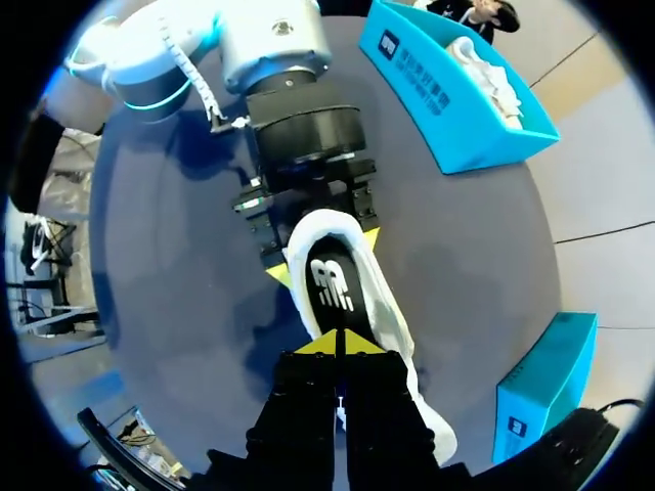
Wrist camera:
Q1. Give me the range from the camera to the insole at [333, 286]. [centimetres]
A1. 21 cm

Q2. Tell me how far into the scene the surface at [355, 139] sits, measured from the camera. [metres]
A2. 0.11 m

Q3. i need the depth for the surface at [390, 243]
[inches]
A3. 11 in

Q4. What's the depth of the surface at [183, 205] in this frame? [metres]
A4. 0.23 m

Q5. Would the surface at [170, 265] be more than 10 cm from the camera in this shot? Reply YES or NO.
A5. YES

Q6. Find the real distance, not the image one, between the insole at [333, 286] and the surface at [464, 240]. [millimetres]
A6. 216 mm

